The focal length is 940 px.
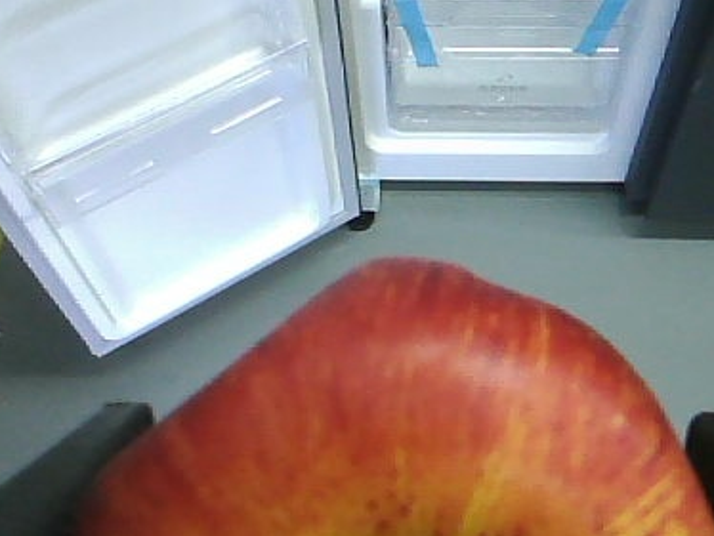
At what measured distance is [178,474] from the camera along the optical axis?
0.090 metres

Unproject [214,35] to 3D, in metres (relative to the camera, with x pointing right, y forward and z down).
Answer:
(-0.132, 0.883, -0.218)

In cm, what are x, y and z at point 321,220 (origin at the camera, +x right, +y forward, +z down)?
(-4.5, 118.6, -6.0)

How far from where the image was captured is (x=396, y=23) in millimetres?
1093

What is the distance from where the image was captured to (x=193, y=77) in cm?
90.3

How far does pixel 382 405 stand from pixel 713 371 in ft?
3.829

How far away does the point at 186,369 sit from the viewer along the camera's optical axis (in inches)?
48.43

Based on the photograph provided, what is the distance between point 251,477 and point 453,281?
3.7cm

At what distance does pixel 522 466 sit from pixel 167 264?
102.7cm

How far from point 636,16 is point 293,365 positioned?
1049 mm

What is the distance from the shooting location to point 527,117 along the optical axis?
1224 mm

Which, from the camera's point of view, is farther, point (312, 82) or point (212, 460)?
point (312, 82)

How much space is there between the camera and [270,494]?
0.289ft

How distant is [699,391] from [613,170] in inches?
12.47

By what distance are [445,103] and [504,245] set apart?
215 millimetres

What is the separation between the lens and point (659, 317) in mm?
1217

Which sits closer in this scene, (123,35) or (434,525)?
(434,525)

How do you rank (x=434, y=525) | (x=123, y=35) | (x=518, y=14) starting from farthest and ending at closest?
1. (x=518, y=14)
2. (x=123, y=35)
3. (x=434, y=525)

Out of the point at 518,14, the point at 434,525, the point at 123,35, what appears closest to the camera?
the point at 434,525

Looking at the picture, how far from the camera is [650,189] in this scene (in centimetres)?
119.1

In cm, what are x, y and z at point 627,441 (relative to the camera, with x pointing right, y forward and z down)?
(2.7, 9.5, 1.8)

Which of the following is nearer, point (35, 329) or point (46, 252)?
point (46, 252)

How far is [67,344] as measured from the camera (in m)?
1.267
